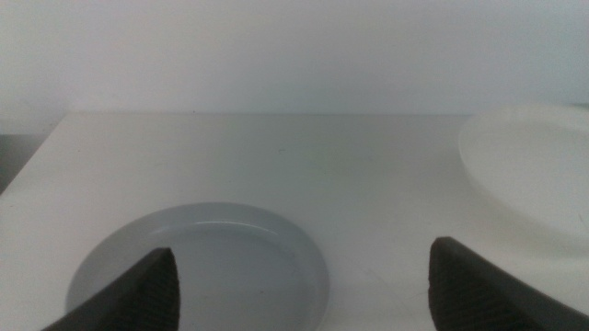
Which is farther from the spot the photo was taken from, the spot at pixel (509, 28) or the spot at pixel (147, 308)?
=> spot at pixel (509, 28)
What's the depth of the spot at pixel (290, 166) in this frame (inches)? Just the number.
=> 19.7
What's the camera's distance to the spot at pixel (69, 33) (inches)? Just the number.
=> 21.8
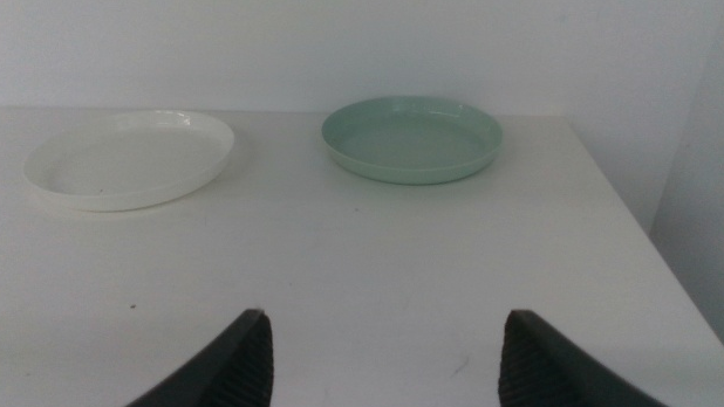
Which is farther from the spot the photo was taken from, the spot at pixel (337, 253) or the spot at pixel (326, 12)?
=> spot at pixel (326, 12)
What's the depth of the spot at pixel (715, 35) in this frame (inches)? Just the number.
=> 22.4
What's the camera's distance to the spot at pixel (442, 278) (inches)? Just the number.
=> 14.4
